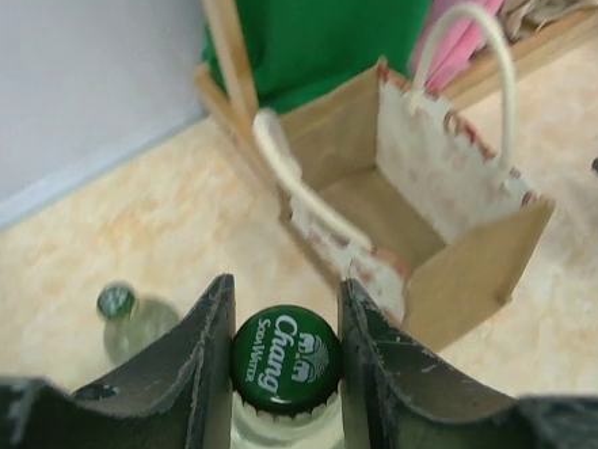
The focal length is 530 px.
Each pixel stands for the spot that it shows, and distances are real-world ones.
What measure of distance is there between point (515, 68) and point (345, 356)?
2.172 ft

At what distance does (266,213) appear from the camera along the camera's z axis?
1.983ft

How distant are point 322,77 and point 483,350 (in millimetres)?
373

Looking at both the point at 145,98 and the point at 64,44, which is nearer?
the point at 64,44

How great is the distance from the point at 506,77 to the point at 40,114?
51.0 centimetres

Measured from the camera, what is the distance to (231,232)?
1.950 feet

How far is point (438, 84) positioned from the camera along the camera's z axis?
598 mm

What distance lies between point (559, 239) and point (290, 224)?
27.9 centimetres

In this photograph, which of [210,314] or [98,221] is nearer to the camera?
[210,314]

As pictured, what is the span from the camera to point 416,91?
457 millimetres

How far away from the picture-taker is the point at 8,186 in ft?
2.112

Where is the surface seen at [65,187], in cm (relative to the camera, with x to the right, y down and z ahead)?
(-29.8, -4.7, 66.9)

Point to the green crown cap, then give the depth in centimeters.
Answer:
(284, 358), 11.7 centimeters

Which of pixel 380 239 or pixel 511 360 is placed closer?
pixel 511 360

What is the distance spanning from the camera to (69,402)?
0.108 ft

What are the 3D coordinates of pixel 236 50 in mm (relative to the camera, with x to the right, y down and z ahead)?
(-64, -177, 537)

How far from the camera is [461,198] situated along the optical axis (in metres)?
0.483

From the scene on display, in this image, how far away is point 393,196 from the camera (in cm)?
58.9
